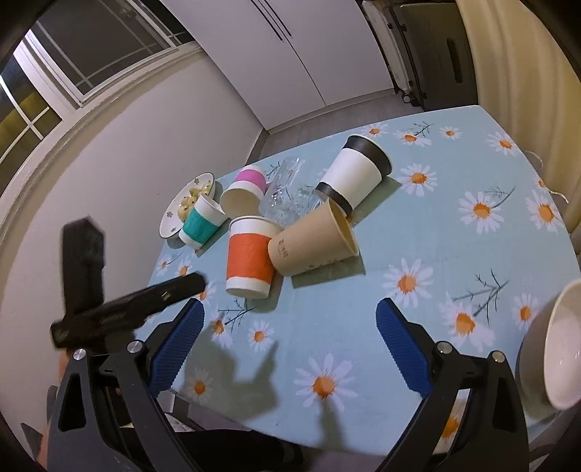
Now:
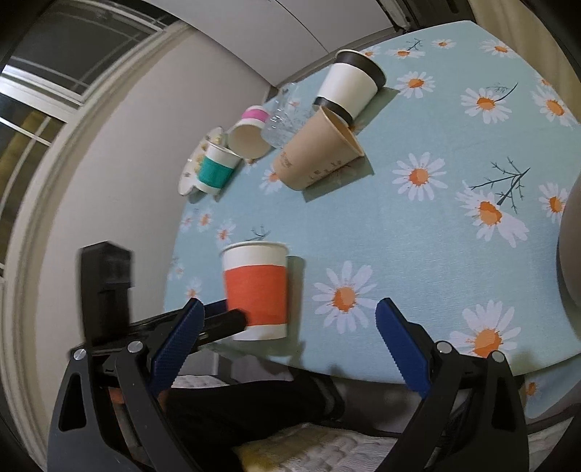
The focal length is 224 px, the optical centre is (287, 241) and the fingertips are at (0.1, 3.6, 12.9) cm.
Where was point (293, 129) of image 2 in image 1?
[292, 210]
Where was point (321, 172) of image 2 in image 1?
[315, 266]
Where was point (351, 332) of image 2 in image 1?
[327, 413]
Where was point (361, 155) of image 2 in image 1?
[356, 255]
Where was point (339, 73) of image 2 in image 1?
[347, 161]
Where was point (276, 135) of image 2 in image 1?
[274, 212]
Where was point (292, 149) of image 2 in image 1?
[290, 237]
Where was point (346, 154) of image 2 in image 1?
[342, 253]
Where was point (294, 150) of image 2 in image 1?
[293, 240]
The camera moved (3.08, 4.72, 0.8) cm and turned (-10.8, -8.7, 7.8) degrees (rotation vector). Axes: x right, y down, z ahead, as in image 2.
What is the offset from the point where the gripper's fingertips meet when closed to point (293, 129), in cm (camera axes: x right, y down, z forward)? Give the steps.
Same point in image 1: (292, 210)
Lens distortion: too large to triangulate
Estimated depth ~ 25.2 cm
Right of the camera ~ 0.7 cm
Down from the camera ~ -13.9 cm
Offset = (right, down, depth) - fingertips = (0.7, -13.9, 25.2) - (0.1, 3.6, 12.9) = (0.6, -17.5, 12.3) cm
Between the fingers? no
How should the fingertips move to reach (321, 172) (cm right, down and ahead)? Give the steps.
Same point in image 1: (315, 266)
Lens distortion: too large to triangulate
Estimated depth ~ 22.5 cm
Right of the camera ~ 3.5 cm
Down from the camera ~ -7.2 cm
Offset = (right, down, depth) - fingertips = (3.5, -7.2, 22.5) - (0.1, 3.6, 12.9) = (3.4, -10.8, 9.6) cm
Between the fingers? no
